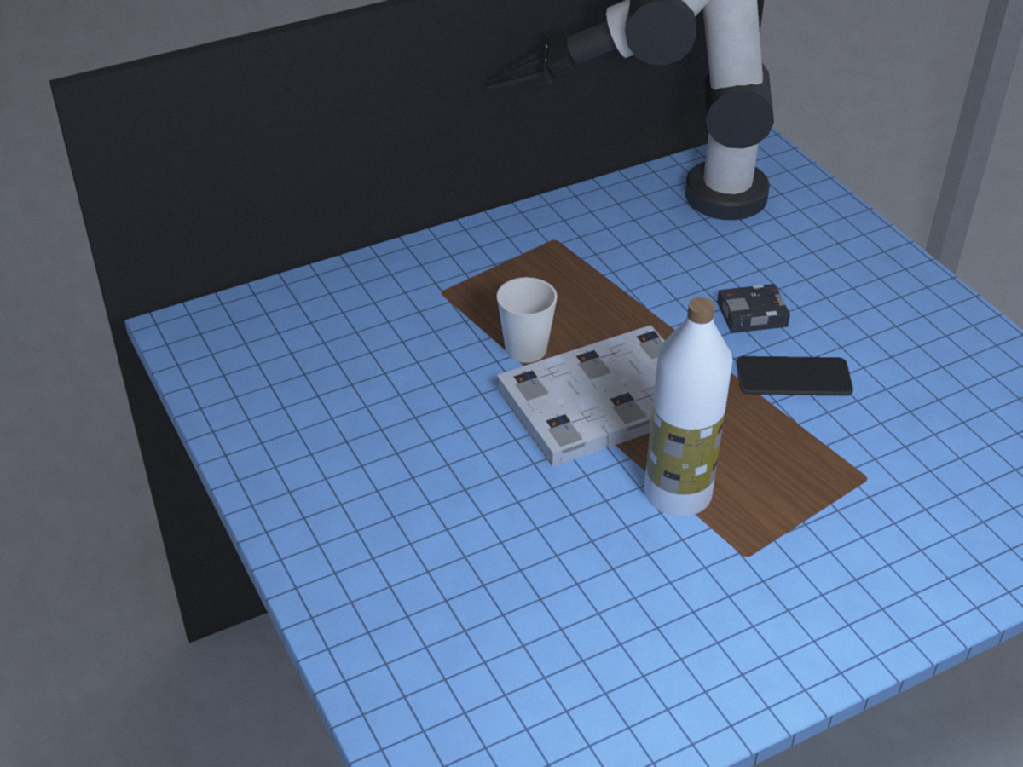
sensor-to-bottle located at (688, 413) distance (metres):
1.65
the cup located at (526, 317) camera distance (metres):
1.92
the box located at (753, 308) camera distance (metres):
2.04
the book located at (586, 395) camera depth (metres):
1.90
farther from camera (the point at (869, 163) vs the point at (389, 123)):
point at (869, 163)
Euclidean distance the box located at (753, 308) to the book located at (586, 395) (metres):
0.31
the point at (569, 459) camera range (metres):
1.84
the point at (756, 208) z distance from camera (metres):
2.24
